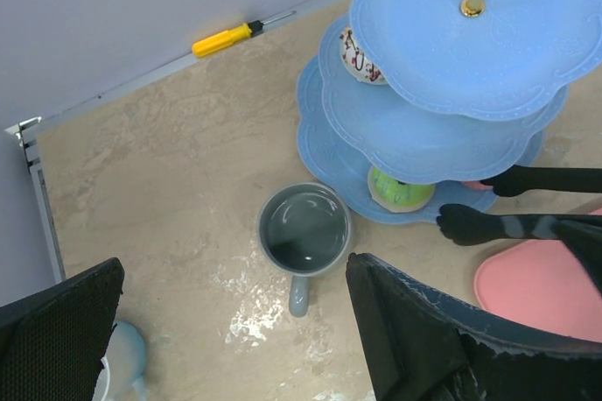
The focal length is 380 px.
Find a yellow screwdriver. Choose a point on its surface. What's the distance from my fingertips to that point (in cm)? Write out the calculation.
Where the fingertips would meet: at (240, 262), depth ≈ 14.8 cm
Yellow screwdriver: at (225, 38), depth ≈ 49.9 cm
Forward = object depth − fingertip depth = 49.9 − 14.8 = 35.1 cm
Right of the fingertips ≈ -3.9 cm
Down from the fingertips ≈ -23.9 cm
Distance = √(forward² + right² + down²) = √(35.1² + (-3.9)² + (-23.9)²) = 42.6 cm
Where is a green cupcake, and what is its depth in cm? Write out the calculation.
Location: (402, 197)
Opposite edges: (368, 185), (427, 202)
Span in the image = √((427 − 368)² + (202 − 185)²) = 61 px
Actual span ≈ 6.2 cm
Distance = focal length × actual span ÷ span in the image = 380 × 6.2 ÷ 61 = 38.6 cm
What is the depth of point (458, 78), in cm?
23.1
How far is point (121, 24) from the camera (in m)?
0.443
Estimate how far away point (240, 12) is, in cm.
48.6
